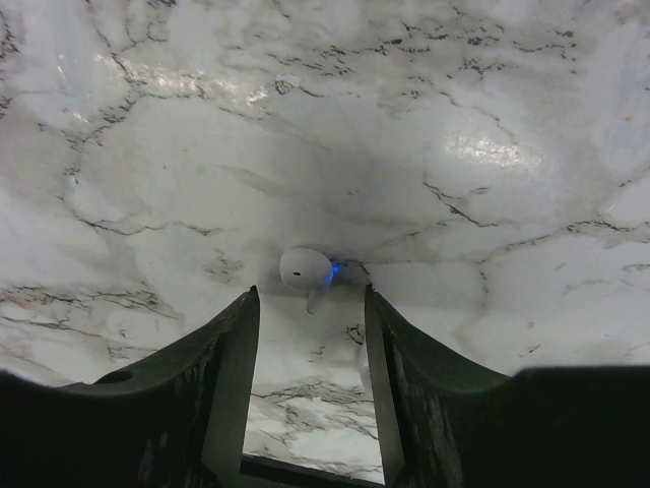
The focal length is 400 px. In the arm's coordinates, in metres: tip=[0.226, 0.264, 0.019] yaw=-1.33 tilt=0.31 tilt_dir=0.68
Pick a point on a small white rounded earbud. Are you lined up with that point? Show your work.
Small white rounded earbud: at (306, 268)
Going straight down, the gripper lands at: (314, 288)
Error right in the picture ~ -0.003 m
Error up in the picture ~ 0.010 m
Picture right, in the arm's axes = (cos(yaw), sin(yaw)) = (cos(-1.33), sin(-1.33)) = (0.238, -0.971)
Picture up, in the arm's axes = (-sin(yaw), cos(yaw)) = (0.971, 0.238)
Move = error right * picture right + error up * picture up = -0.003 * (0.238, -0.971) + 0.010 * (0.971, 0.238) = (0.009, 0.005) m
Goal = tip + move = (0.226, 0.264) + (0.009, 0.005) = (0.235, 0.269) m
Distance to move = sqrt(0.009**2 + 0.005**2) = 0.010 m
Lined up (within 0.02 m)? 0.010 < 0.02, so yes
